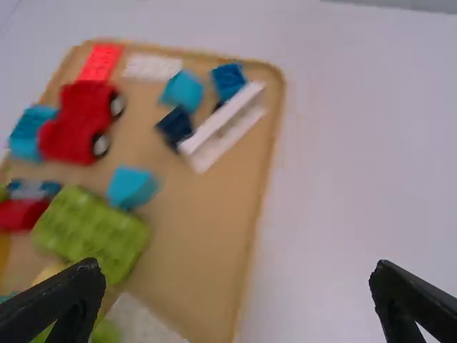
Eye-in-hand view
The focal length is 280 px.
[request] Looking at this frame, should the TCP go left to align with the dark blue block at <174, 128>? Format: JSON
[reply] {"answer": true}
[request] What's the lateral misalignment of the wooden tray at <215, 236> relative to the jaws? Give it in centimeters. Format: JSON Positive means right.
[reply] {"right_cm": -1.8}
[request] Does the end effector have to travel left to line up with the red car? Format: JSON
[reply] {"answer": true}
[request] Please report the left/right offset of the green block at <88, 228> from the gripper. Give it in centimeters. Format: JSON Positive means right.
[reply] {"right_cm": -12.6}
